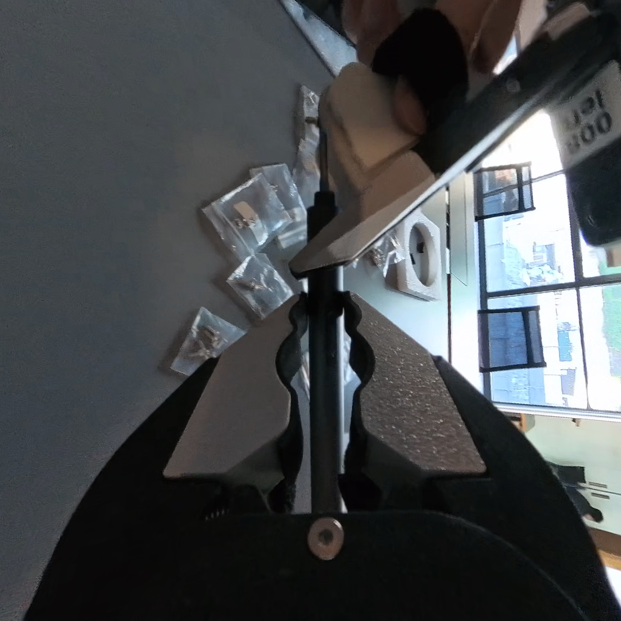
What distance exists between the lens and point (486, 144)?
0.124 m

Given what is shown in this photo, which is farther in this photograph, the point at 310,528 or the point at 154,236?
the point at 154,236

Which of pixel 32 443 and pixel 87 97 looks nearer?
pixel 32 443

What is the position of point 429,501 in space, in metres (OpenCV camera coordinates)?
(0.024, 0.039, 0.060)

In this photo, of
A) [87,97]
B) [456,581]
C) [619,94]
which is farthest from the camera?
[87,97]

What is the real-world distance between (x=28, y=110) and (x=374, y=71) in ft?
0.490

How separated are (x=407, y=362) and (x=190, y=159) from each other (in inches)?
7.26

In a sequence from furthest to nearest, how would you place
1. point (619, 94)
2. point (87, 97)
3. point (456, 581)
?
point (87, 97)
point (619, 94)
point (456, 581)

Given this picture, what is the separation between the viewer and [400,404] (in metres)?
0.077

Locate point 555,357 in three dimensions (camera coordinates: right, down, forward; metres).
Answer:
(2.373, 0.459, 2.823)

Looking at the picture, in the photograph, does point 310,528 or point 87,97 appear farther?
point 87,97

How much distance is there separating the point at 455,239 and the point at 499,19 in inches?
19.74

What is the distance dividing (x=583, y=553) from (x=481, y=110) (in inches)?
4.93

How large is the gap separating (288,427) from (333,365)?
6.8cm

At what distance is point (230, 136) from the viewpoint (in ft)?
0.734

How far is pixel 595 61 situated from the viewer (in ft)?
0.407

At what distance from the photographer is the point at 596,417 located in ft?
7.690

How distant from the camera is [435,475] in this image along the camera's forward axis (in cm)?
6.0

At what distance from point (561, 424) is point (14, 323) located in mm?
3506

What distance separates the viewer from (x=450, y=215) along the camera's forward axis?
1.854 feet

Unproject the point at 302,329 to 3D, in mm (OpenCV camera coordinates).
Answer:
(-3, 8, 126)

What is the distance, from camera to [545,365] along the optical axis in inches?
79.82

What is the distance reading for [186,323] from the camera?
0.186 m
